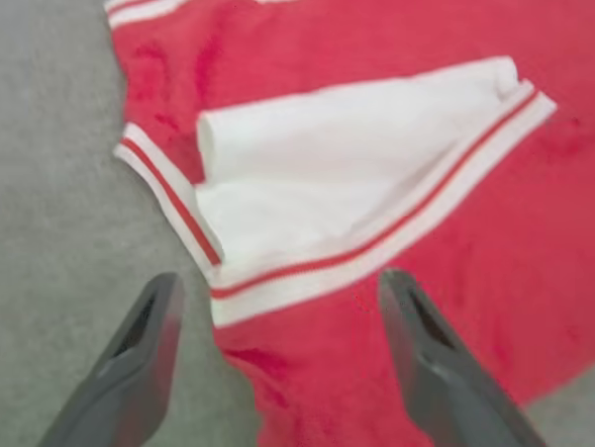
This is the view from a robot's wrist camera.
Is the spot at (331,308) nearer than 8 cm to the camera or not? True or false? False
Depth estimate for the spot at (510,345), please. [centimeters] About 20.6 cm
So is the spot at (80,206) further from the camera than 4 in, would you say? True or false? True
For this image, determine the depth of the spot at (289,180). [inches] About 8.7 in
